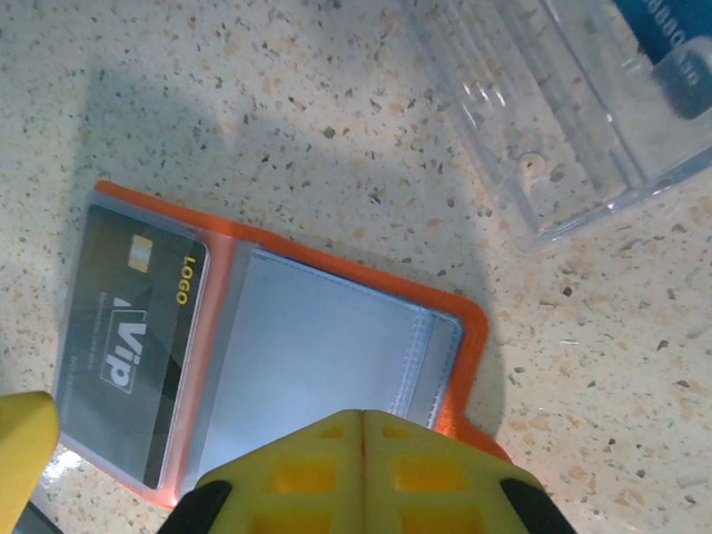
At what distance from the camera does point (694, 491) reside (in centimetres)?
9.3

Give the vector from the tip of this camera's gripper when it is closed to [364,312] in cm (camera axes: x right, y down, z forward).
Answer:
(0.0, -2.3, 2.8)

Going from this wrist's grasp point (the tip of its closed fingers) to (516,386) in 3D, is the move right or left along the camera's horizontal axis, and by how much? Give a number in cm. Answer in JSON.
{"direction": "right", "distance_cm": 3.8}

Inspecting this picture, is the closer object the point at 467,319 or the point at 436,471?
the point at 436,471

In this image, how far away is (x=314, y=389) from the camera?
12.6 cm

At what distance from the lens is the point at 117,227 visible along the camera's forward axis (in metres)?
0.147

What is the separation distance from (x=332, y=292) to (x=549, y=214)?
60 millimetres

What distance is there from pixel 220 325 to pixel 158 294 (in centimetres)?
2.4

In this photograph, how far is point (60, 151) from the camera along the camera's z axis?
177mm

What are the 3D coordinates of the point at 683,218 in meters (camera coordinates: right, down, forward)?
(0.070, -0.011, 0.092)

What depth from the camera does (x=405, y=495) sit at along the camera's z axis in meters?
0.060

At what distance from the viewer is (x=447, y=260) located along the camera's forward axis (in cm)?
11.3

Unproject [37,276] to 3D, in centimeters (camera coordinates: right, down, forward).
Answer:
(-13.9, 0.2, 18.6)

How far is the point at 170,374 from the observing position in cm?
13.9

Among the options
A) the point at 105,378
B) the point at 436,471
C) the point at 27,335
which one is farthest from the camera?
the point at 27,335

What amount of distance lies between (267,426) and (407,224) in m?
0.074

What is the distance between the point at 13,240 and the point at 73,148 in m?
0.056

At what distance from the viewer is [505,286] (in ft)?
0.353

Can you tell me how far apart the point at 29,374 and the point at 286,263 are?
147 millimetres

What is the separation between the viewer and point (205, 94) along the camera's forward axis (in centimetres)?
14.5

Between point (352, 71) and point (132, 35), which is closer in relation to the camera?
point (352, 71)

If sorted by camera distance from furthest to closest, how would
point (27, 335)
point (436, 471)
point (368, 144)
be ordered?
point (27, 335), point (368, 144), point (436, 471)

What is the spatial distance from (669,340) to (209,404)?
12.6 cm

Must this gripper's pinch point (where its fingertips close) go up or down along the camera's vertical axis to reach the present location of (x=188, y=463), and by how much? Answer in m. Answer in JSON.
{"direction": "down", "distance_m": 0.028}

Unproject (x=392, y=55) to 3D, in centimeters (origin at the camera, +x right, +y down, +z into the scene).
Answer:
(0.9, -5.9, 11.8)

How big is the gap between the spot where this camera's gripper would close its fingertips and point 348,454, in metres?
0.023
